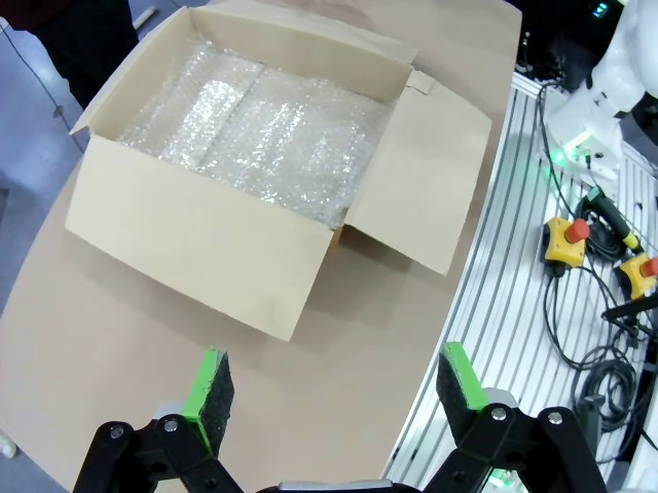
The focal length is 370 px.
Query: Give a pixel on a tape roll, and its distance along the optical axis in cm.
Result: Tape roll not visible.
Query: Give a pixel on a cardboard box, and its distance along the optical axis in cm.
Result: x=196, y=236, 38 cm
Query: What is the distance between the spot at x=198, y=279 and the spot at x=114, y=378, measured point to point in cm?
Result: 19 cm.
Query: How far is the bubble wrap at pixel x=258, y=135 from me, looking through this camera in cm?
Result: 50 cm.
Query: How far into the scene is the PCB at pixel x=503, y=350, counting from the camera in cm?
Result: Not found.
